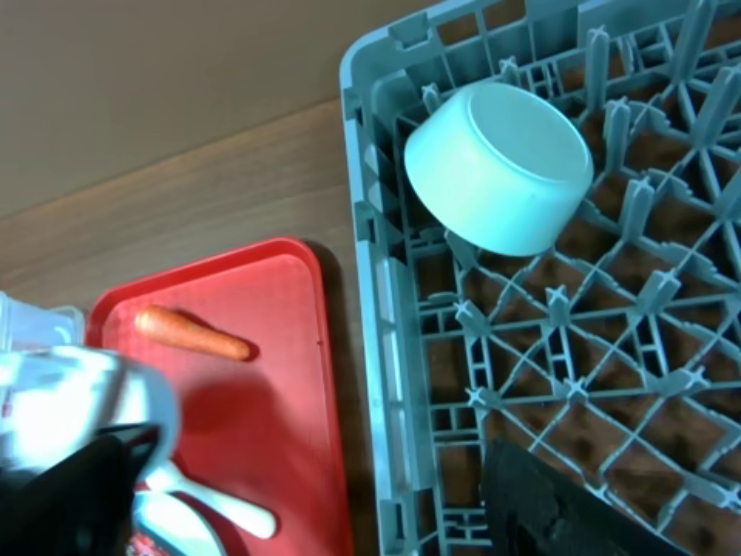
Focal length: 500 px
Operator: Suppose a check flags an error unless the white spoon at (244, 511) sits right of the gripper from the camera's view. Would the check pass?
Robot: No
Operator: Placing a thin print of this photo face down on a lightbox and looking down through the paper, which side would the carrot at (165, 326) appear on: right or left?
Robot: Right
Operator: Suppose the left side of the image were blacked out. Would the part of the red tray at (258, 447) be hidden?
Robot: Yes
